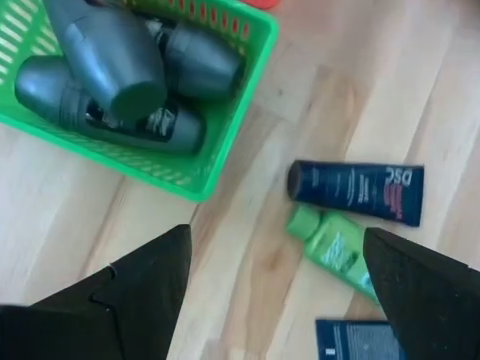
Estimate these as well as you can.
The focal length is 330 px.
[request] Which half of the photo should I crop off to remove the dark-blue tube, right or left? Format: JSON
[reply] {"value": "right"}
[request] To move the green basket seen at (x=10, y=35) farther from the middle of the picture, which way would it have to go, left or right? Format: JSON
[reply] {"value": "left"}
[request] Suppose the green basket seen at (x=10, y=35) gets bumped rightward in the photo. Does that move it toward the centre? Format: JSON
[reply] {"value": "yes"}
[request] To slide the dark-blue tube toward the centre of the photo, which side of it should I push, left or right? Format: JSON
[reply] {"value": "right"}
